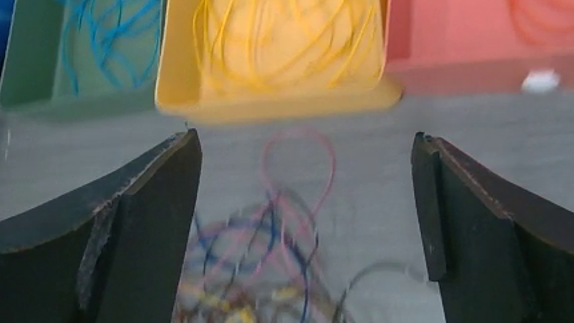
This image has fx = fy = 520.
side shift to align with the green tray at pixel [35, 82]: 0.27 meters to the left.
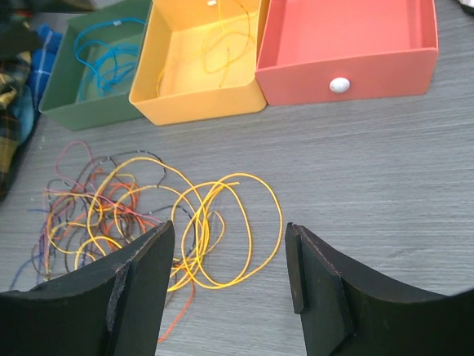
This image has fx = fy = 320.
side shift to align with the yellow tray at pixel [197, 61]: 0.06 meters to the left.
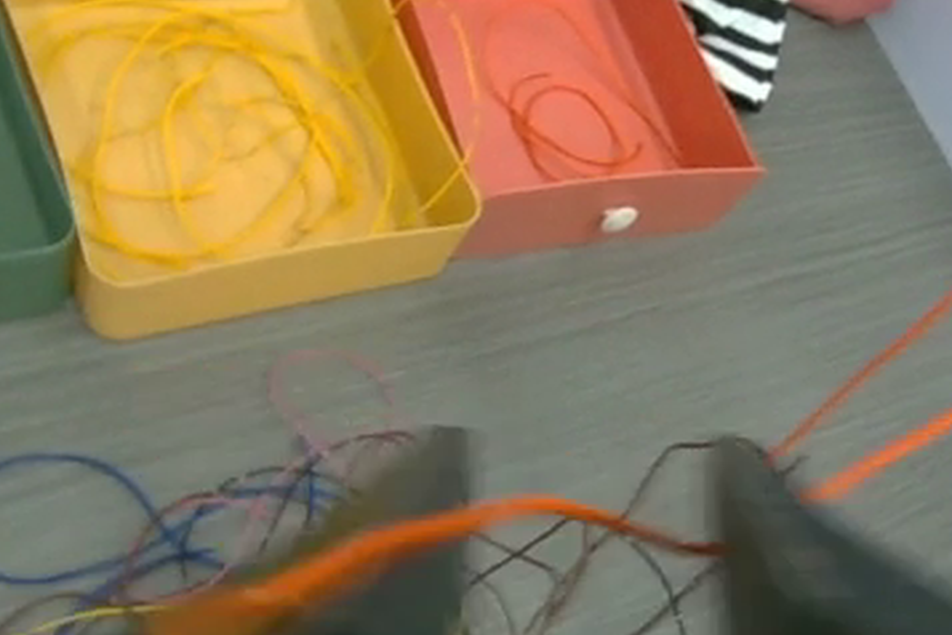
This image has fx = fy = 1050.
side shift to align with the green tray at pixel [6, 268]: 0.23 meters to the left.
